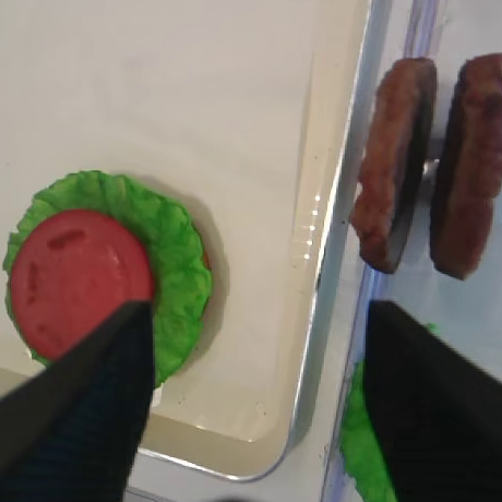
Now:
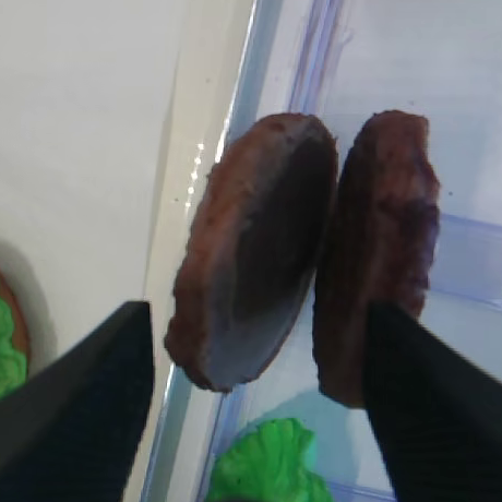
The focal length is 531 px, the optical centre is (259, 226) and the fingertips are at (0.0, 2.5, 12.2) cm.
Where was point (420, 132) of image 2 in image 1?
[500, 60]
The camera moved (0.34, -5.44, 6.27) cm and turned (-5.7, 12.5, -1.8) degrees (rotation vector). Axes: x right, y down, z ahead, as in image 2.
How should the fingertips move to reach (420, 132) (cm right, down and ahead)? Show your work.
Same point in image 1: (500, 60)
Lens distortion: small
With the camera's turn undone = (500, 60) rotated by (5.7, -12.5, 1.8) degrees = (382, 20)
Shift in y = 20 - 132 = -112 px
Pixels from centre = 20 - 226 = -206 px
Depth = (focal length * move down - pixels from centre * move ahead) / shift = (531 * (-5.44) - (-206) * 6.27) / (-112) = (-2888.64 - (-1291.62)) / (-112) = -1597.02 / (-112) = 14.3 cm
Right of the camera = (x - centre x) * depth / focal length = (420 - 259) * 14.3 / 531 = 4.3 cm
Down from the camera = (y - centre y) * depth / focal length = (132 - 226) * 14.3 / 531 = -2.5 cm
From the fingertips = (right, down, depth) - fingertips = (4.3, -2.5, 14.3) - (0.0, 2.5, 12.2) = (4.3, -5.0, 2.1) cm
Between the fingers? no
